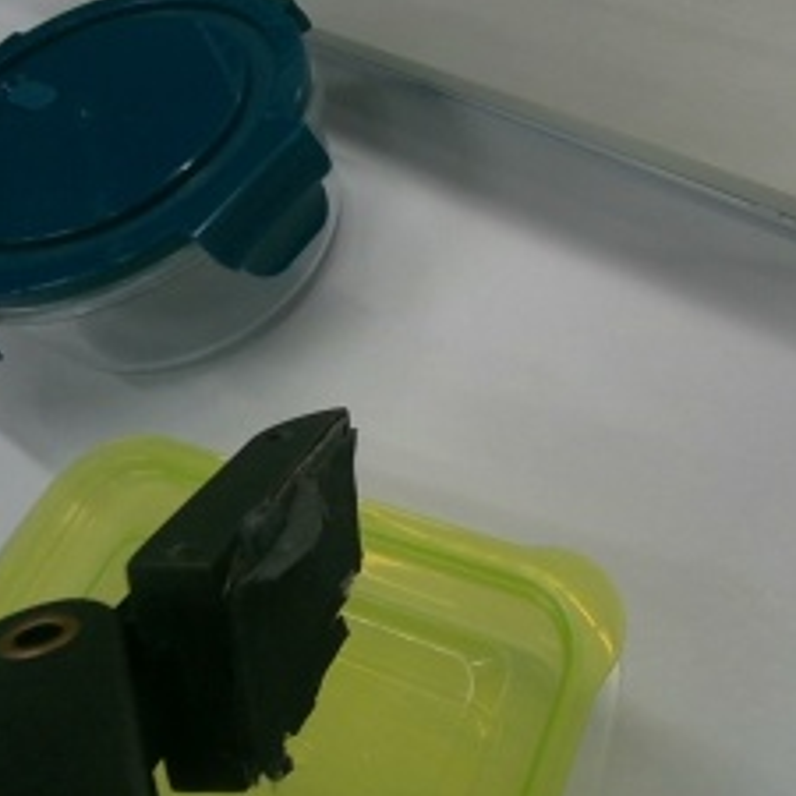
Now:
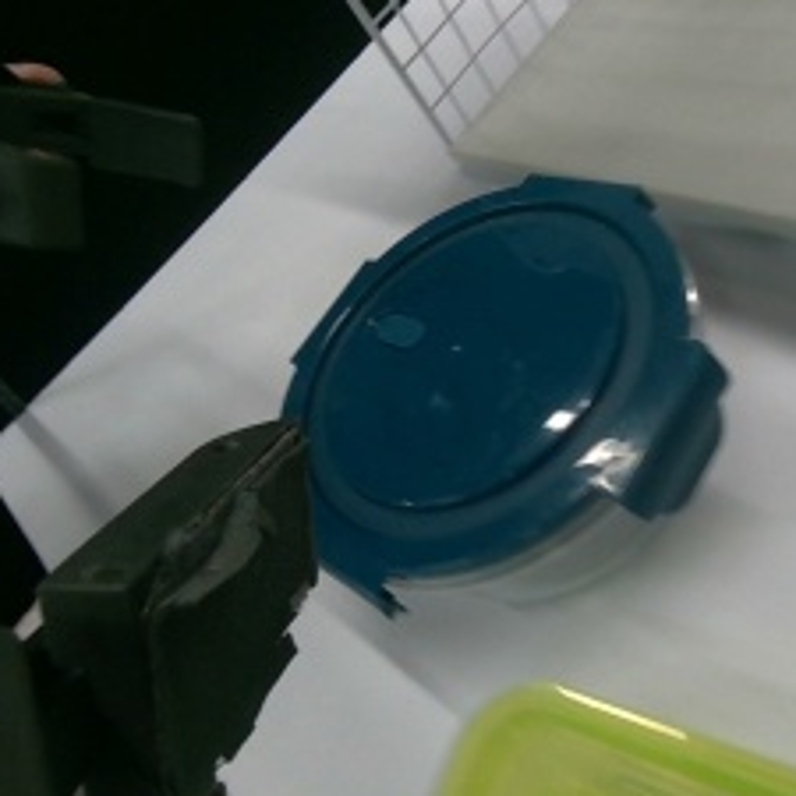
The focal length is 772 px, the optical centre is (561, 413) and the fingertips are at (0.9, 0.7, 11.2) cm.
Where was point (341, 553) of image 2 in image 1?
out of view
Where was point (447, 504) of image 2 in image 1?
[41, 241]
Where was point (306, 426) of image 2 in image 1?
out of view
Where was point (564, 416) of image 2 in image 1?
[170, 174]
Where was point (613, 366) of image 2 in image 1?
[225, 137]
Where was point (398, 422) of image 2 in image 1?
[9, 173]
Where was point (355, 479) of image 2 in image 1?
out of view
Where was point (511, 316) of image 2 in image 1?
[142, 90]
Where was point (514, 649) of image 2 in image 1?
[122, 417]
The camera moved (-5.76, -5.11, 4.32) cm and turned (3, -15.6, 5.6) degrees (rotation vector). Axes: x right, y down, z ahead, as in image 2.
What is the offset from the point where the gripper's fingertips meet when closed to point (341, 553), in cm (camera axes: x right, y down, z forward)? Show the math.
In image 1: out of view, so can't triangulate
Depth: about 22.2 cm
Right of the camera = (x - centre x) * depth / focal length = (341 - 561) * 22.2 / 772 = -6.3 cm
Down from the camera = (y - centre y) * depth / focal length = (553 - 413) * 22.2 / 772 = 4.0 cm
Offset = (right, down, depth) - fingertips = (-6.3, 4.0, 22.2) - (0.9, 0.7, 11.2) = (-7.2, 3.3, 11.0) cm
Between the fingers? no
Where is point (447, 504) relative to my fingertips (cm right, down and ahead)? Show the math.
In image 1: (41, 241)
Lens distortion: small
With the camera's turn undone = (41, 241) rotated by (-3, 15.6, -5.6) degrees = (297, 337)
Parallax in y = 337 - 504 = -167 px
Pixels from centre = 337 - 413 = -76 px
Depth = (focal length * move down - pixels from centre * move ahead) / parallax = (772 * (-5.11) - (-76) * 4.32) / (-167) = (-3944.92 - (-328.32)) / (-167) = -3616.6 / (-167) = 21.7 cm
Right of the camera = (x - centre x) * depth / focal length = (447 - 561) * 21.7 / 772 = -3.2 cm
Down from the camera = (y - centre y) * depth / focal length = (504 - 413) * 21.7 / 772 = 2.6 cm
Offset = (right, down, depth) - fingertips = (-3.2, 2.6, 21.7) - (0.9, 0.7, 11.2) = (-4.1, 1.9, 10.5) cm
Between the fingers? no
